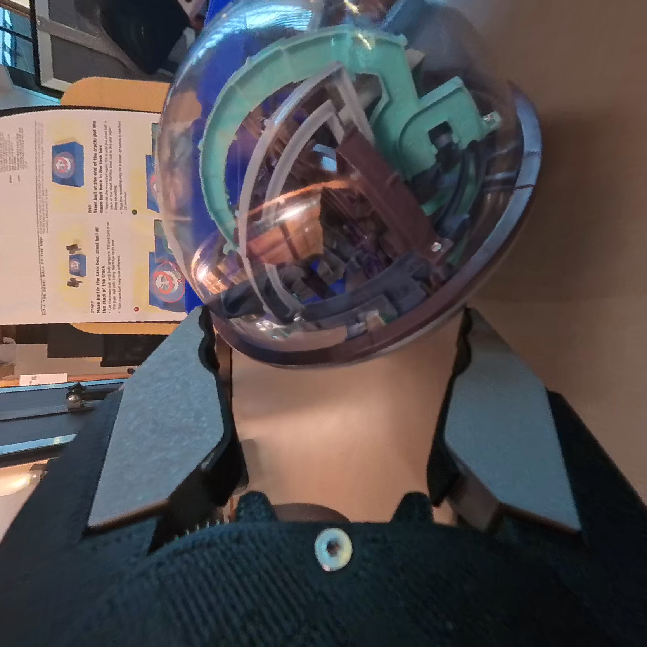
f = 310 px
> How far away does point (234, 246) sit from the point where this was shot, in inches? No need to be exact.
approximately 4in
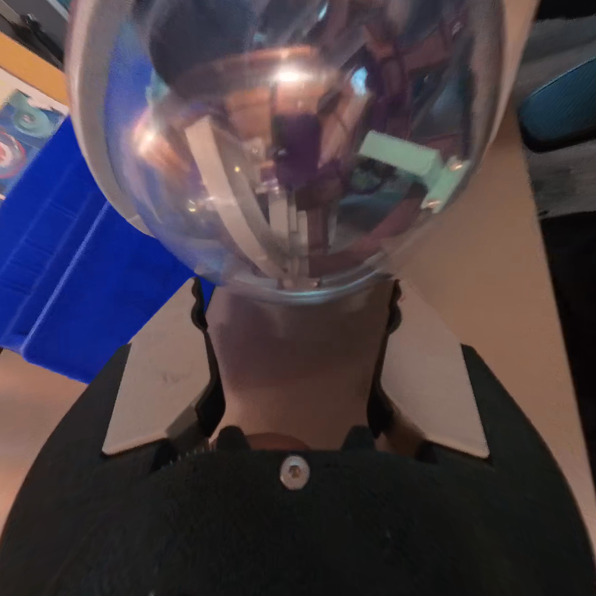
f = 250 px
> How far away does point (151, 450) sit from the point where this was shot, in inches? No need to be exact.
approximately 2in
